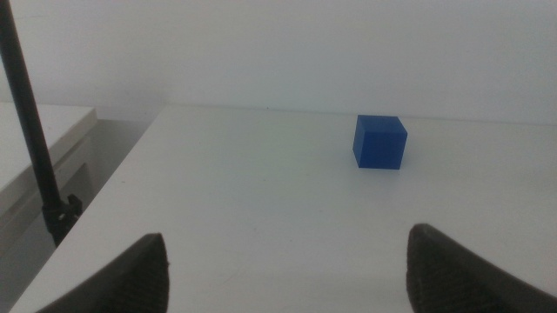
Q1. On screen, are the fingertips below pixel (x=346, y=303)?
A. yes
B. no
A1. B

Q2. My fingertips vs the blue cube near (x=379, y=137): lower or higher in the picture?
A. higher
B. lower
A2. B

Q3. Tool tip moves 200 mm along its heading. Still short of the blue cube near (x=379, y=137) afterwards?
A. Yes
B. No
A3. A

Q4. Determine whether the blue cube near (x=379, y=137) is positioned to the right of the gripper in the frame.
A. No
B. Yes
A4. B

